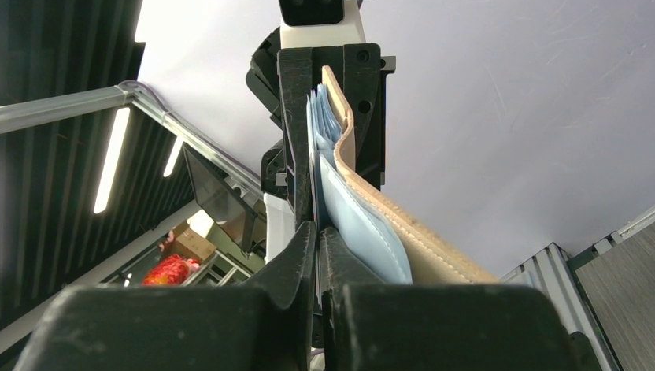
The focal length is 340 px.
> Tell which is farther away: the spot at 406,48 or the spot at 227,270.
The spot at 227,270.
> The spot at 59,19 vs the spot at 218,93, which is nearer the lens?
The spot at 218,93.
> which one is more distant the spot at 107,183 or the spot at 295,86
The spot at 107,183.
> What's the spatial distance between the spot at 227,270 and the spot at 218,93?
Around 3.87 meters.
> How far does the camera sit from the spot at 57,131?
Around 2.24 meters.
